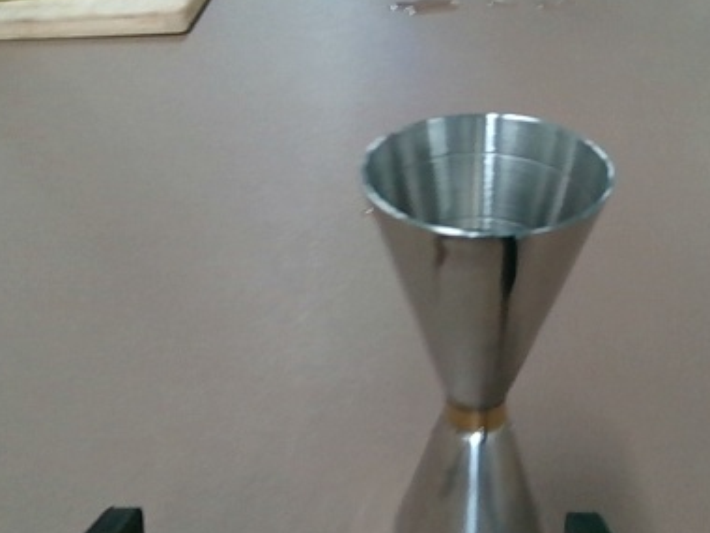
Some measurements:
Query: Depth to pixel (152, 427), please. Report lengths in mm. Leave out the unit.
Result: 238
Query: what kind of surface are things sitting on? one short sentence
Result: it's a plain, smooth pinkish-brown surface, like a tabletop or counter.
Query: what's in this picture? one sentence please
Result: a shiny metal double-ended jigger stands on a plain surface, with the corner of a wooden board at the top left and two dark gripper tips at the bottom edge.
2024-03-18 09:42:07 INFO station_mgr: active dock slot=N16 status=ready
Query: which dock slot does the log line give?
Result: slot N16
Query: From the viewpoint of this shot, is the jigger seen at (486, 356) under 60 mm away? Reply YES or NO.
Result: NO
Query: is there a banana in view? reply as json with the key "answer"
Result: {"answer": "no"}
